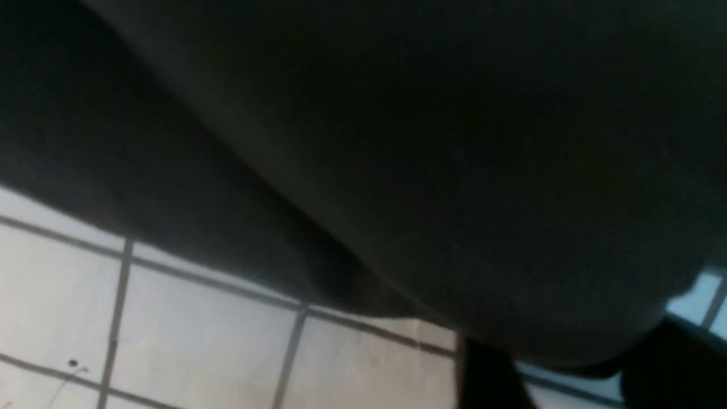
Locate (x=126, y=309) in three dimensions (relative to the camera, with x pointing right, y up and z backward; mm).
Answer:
(-68, -26, -142)

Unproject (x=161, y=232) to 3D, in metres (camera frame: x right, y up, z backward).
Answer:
(-0.053, -0.005, -0.129)

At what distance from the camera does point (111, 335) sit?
14.4 cm

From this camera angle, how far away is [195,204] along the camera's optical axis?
0.126m

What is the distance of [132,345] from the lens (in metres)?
0.143

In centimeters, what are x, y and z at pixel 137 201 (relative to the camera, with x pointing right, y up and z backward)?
(-5.8, 0.3, -12.7)

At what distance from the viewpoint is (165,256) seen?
137 mm

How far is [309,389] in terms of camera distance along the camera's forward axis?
0.141m

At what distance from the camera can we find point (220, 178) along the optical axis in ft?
0.411

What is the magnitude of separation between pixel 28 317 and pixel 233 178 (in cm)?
7.6

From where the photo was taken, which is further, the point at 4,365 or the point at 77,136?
the point at 4,365

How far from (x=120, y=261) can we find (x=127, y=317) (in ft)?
0.052

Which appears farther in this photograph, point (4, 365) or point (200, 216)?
point (4, 365)

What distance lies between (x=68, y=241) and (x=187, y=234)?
0.124ft

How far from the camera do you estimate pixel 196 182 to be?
0.125 meters

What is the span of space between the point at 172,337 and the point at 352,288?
54 millimetres

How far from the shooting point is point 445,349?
134 mm

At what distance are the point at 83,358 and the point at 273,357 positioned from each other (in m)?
0.055

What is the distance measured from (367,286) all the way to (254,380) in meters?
0.044

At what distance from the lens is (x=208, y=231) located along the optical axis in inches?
5.00
